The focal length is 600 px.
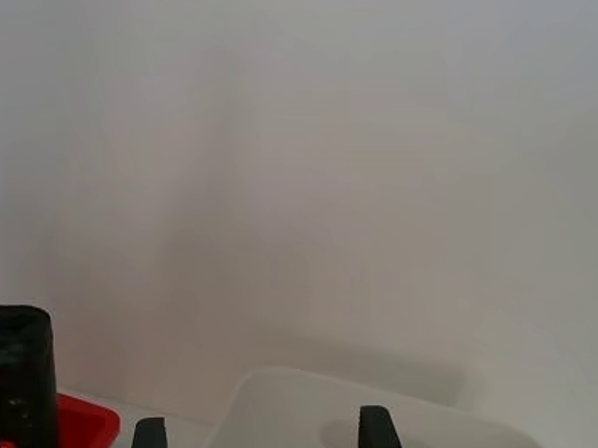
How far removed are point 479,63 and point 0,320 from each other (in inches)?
12.51

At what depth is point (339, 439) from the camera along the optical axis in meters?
0.41

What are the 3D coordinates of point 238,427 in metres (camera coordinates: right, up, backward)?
(-0.039, -0.131, -0.380)

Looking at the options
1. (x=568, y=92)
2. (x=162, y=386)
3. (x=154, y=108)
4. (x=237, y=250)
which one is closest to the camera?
(x=568, y=92)

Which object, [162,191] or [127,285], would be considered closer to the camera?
[162,191]

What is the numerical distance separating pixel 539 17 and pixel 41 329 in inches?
13.14

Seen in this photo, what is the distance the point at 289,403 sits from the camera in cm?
40.1

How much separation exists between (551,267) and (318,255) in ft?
0.51

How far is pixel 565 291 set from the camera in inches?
16.43

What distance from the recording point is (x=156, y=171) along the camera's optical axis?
0.43 meters

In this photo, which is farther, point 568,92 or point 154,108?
point 154,108

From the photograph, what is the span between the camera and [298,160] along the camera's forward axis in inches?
16.38

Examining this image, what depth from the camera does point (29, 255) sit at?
0.48 metres

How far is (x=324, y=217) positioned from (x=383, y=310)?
83 mm

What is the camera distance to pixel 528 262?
41.4 cm

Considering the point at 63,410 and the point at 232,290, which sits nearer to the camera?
the point at 63,410

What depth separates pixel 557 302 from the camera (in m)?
0.42

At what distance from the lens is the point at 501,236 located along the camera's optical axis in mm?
411

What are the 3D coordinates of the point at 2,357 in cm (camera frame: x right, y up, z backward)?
(-15.5, -7.0, -29.9)

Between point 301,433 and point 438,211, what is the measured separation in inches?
6.98

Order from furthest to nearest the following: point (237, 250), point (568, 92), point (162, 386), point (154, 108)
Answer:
point (162, 386) > point (237, 250) > point (154, 108) > point (568, 92)

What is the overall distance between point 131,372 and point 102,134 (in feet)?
0.68

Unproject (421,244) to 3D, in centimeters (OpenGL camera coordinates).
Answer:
(8.4, -1.5, -42.2)
